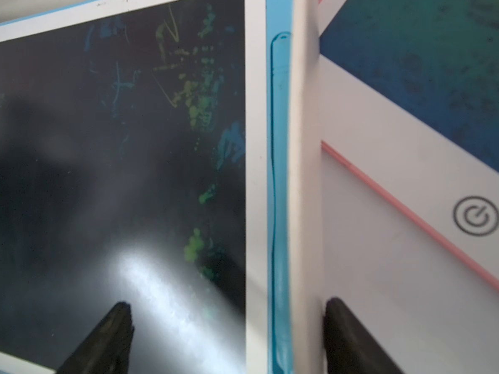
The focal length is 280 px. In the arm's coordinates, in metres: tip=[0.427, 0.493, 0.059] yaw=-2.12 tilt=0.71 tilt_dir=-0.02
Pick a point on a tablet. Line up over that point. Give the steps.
Tablet: at (476, 22)
Where the gripper would land: (250, 297)
Error right in the image ≈ 0.086 m
Error up in the image ≈ 0.099 m
Image right, in the arm's axes = (cos(yaw), sin(yaw)) = (cos(-2.12), sin(-2.12)) = (-0.522, -0.853)
Image up, in the arm's axes = (-sin(yaw), cos(yaw)) = (0.853, -0.522)
Move = error right × image right + error up × image up = 0.086 × (-0.522, -0.853) + 0.099 × (0.853, -0.522) = (0.040, -0.125) m
New position = tip + move = (0.427, 0.493) + (0.040, -0.125) = (0.467, 0.368) m
Distance to move = √(0.040² + (-0.125)²) = 0.131 m
Already lined up (within 0.02 m)? 0.131 ≥ 0.02, so no
